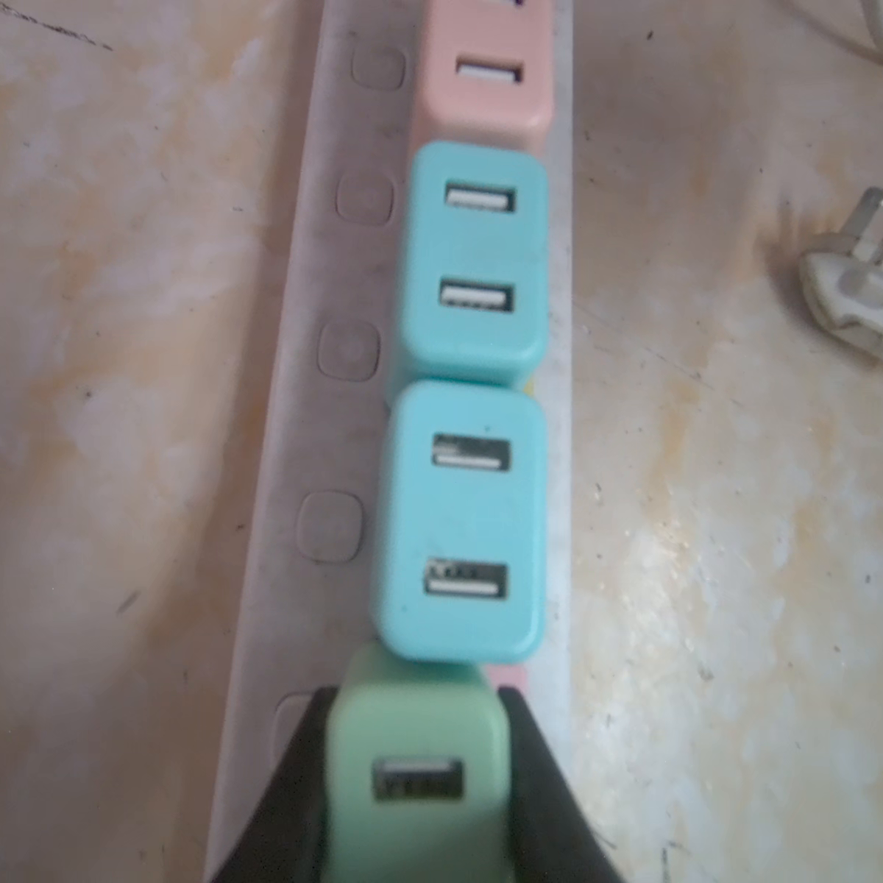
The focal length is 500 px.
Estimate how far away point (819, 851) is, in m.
0.142
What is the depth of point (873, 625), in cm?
15.7
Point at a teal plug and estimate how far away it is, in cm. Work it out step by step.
Location: (472, 274)
Edge pixels: (399, 269), (547, 282)
Apparent span = sqrt((547 - 399)^2 + (282 - 269)^2) = 149 px
True span: about 2.6 cm
Distance from the camera = focal length * true span / apparent span = 500 * 2.6 / 149 = 8.7 cm
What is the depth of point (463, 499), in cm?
7.6
